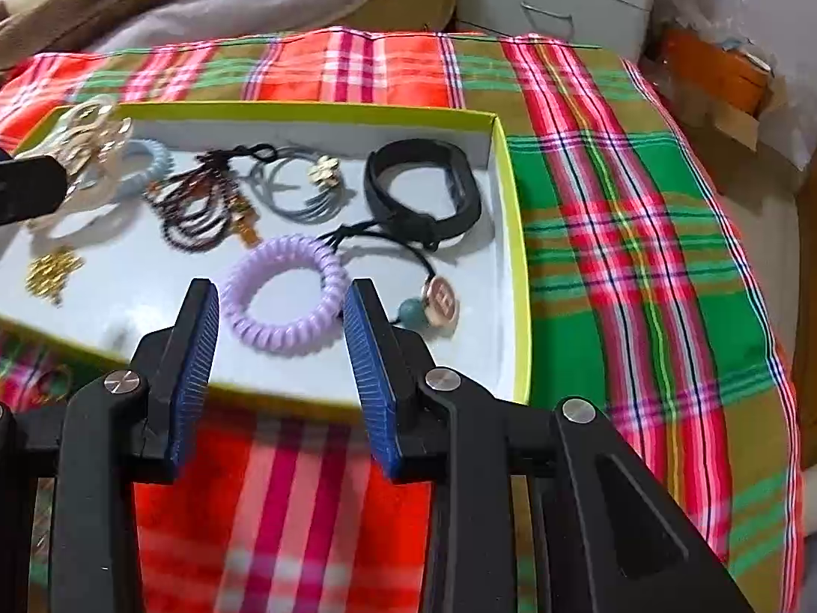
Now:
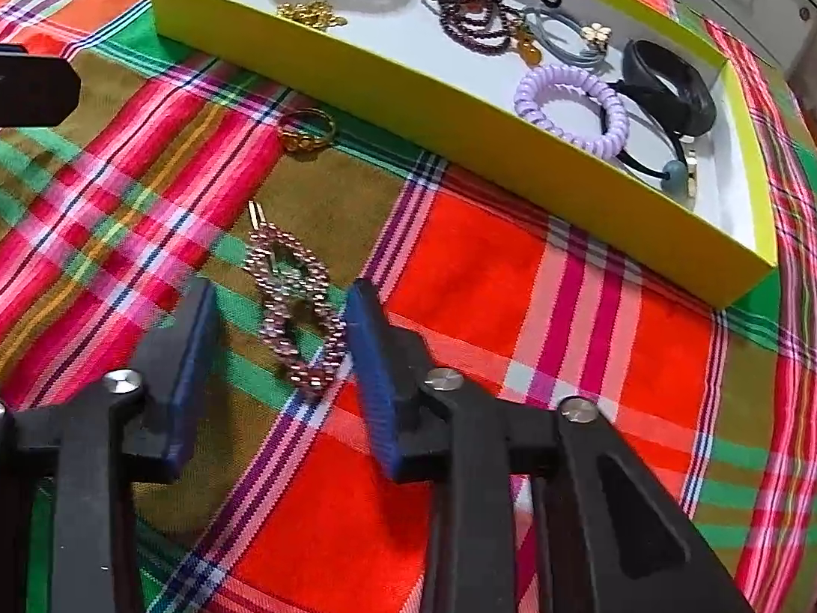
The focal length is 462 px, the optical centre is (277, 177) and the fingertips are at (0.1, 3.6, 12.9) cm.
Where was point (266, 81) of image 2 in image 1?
[29, 344]
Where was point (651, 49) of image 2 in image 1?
[401, 148]
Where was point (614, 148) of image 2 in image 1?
[322, 324]
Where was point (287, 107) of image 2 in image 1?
[44, 366]
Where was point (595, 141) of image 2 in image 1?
[297, 324]
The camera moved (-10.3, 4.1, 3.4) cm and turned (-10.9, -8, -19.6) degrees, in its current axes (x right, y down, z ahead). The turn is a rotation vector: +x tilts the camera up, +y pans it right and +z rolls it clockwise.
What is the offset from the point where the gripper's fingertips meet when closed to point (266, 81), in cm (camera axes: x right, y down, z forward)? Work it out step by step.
Same point in image 1: (29, 344)
Lens distortion: too large to triangulate
Depth by eye: about 18.1 cm
Right of the camera = (x - centre x) * depth / focal length = (266 - 277) * 18.1 / 462 = -0.4 cm
Down from the camera = (y - centre y) * depth / focal length = (81 - 177) * 18.1 / 462 = -3.8 cm
From the fingertips = (right, down, depth) - fingertips = (-0.4, -3.8, 18.1) - (0.1, 3.6, 12.9) = (-0.5, -7.4, 5.2) cm
If I closed now, would that point be between the fingertips? no
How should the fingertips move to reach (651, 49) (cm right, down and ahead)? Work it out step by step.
Same point in image 1: (401, 148)
Lens distortion: too large to triangulate
Depth by eye: about 18.7 cm
Right of the camera: about 20.9 cm
Down from the camera: about -7.2 cm
From the fingertips = (right, down, depth) - fingertips = (20.9, -7.2, 18.7) - (0.1, 3.6, 12.9) = (20.8, -10.8, 5.8) cm
If I closed now, would that point be between the fingertips? no
